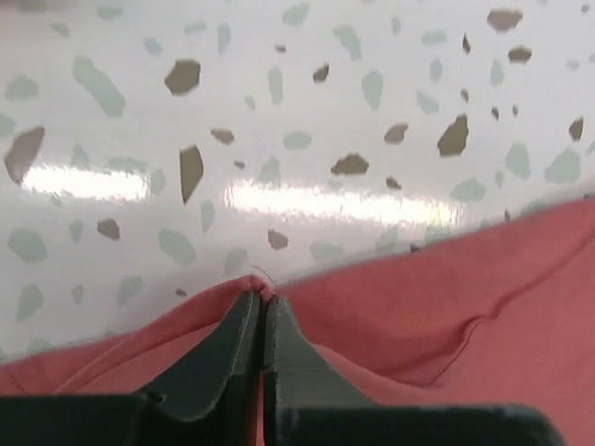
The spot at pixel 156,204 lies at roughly 0.22 m from the camera.
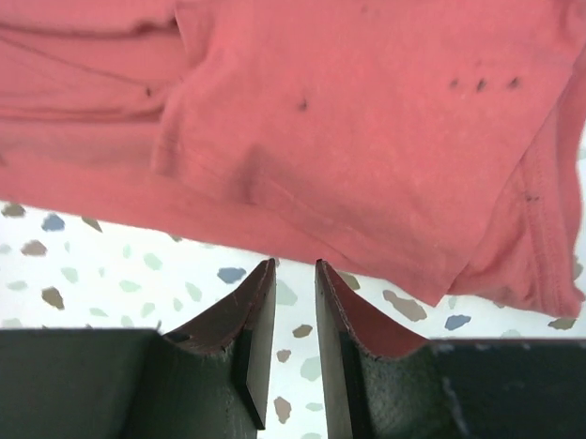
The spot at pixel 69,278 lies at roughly 0.27 m from the camera.
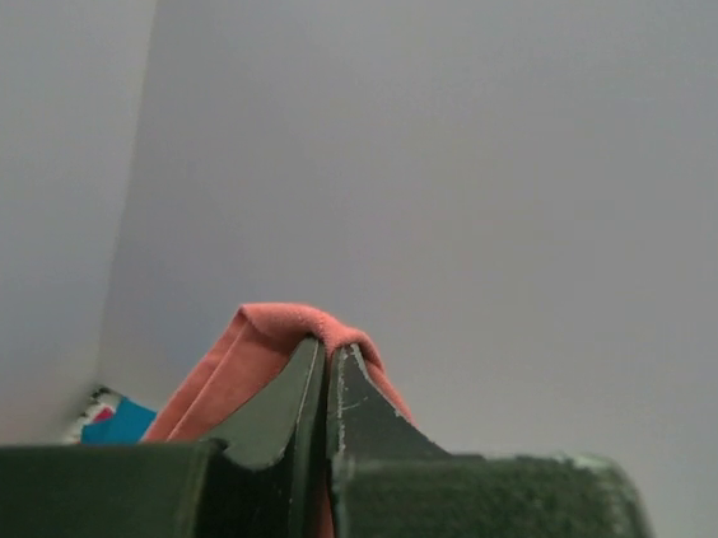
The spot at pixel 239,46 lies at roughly 0.57 m from the camera.
